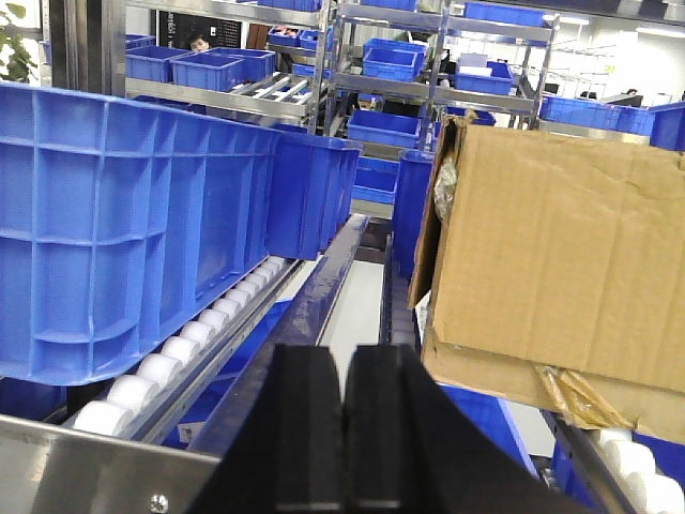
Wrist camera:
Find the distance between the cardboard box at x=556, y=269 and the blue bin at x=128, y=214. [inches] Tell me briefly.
From the cardboard box at x=556, y=269 to the blue bin at x=128, y=214 it is 10.9 inches.
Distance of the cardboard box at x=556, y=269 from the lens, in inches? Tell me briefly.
Seen from the camera, the cardboard box at x=556, y=269 lies at a depth of 14.4 inches.
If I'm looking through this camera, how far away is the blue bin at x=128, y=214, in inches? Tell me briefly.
The blue bin at x=128, y=214 sits 12.6 inches from the camera.
